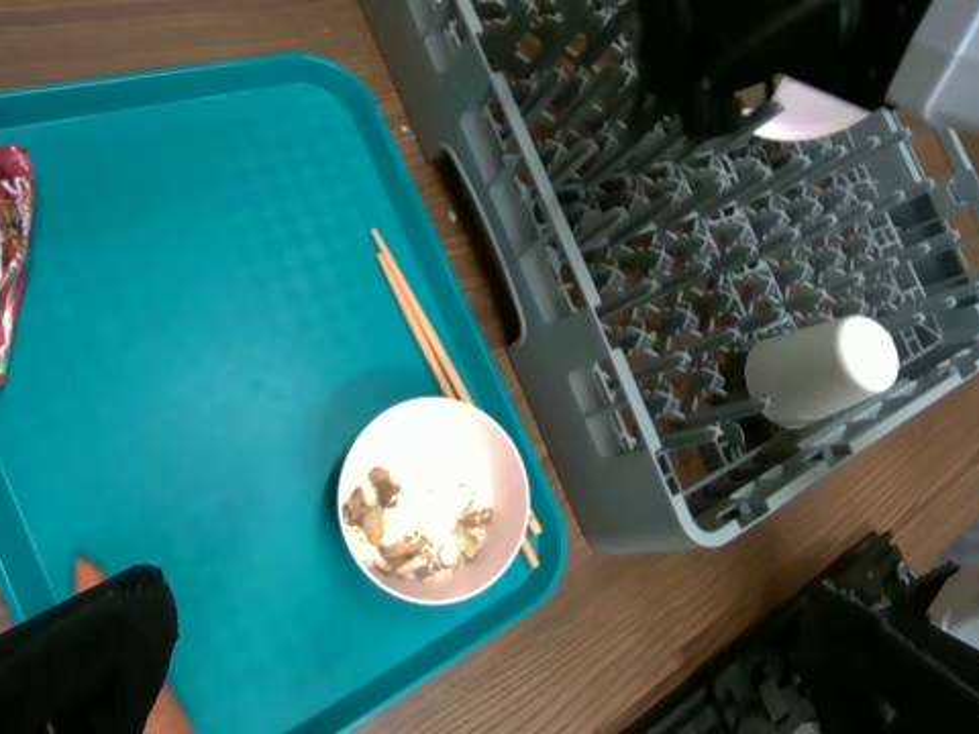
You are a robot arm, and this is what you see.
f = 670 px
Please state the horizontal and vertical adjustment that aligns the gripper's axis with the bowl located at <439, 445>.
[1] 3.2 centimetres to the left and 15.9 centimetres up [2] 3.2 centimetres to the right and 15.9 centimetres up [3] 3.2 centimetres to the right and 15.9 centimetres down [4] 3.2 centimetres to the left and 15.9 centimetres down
[4] 3.2 centimetres to the left and 15.9 centimetres down
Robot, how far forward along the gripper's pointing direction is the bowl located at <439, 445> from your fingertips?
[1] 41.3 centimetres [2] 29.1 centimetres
[2] 29.1 centimetres
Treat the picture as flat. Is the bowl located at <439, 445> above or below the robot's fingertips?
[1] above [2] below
[1] above
